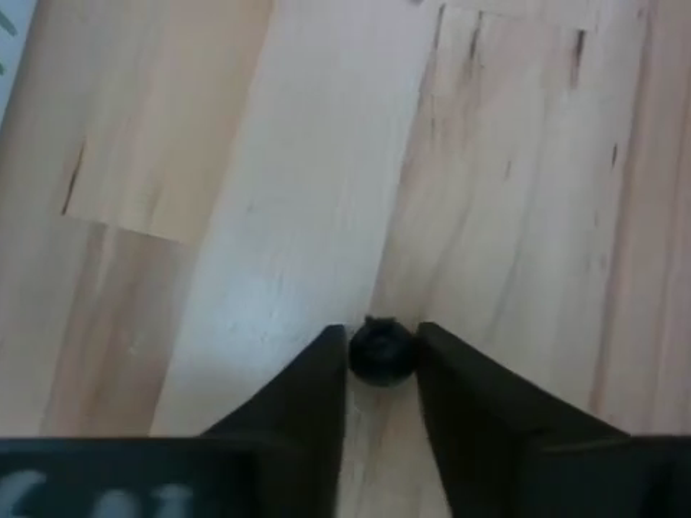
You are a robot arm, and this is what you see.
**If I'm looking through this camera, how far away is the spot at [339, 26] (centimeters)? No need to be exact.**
12 cm

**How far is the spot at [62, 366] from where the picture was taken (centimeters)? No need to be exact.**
11 cm

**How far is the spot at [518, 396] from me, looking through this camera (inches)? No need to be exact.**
3 in

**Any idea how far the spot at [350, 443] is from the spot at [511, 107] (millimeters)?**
92 mm

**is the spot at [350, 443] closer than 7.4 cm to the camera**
no

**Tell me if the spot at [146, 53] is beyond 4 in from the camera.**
yes

